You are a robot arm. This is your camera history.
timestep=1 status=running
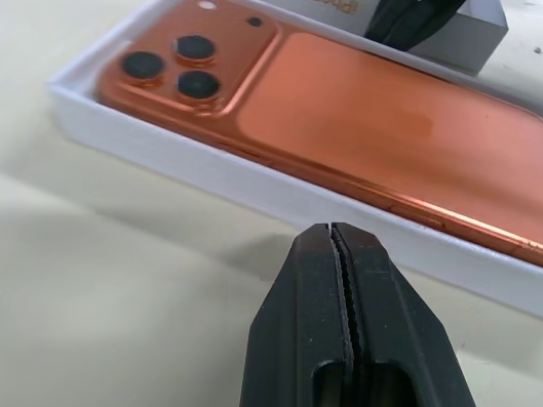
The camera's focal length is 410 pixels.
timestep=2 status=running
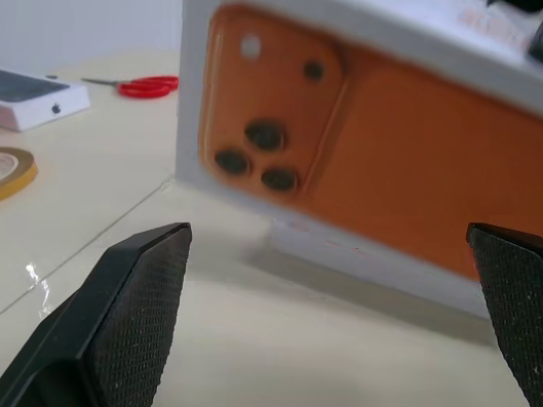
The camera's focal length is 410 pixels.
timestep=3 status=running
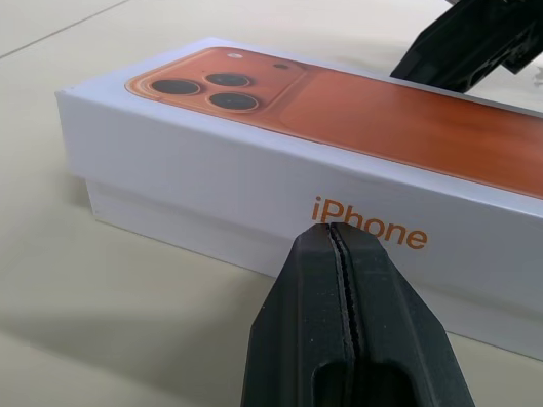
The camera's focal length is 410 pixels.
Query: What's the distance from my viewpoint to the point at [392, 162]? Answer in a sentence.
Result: It's roughly 4.0 inches from the lens.
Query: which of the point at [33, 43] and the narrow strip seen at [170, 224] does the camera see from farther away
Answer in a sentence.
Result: I think the point at [33, 43].
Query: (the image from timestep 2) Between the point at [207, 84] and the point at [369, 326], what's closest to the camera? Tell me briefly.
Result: The point at [207, 84], it seems.
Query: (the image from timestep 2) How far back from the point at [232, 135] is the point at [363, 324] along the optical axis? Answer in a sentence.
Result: The point at [363, 324] is farther by 1.9 inches.
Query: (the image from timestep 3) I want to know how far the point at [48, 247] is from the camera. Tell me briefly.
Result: Roughly 5.3 inches.
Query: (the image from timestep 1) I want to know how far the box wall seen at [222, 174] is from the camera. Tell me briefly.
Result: 5.1 inches from the camera.
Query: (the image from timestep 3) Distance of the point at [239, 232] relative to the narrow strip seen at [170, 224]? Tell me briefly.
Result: Around 1.1 inches, point to point.
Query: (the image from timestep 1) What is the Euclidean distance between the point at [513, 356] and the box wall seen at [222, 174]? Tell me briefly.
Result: Roughly 4.1 inches.
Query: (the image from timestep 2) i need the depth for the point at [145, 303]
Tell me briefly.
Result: 3.0 inches, roughly.
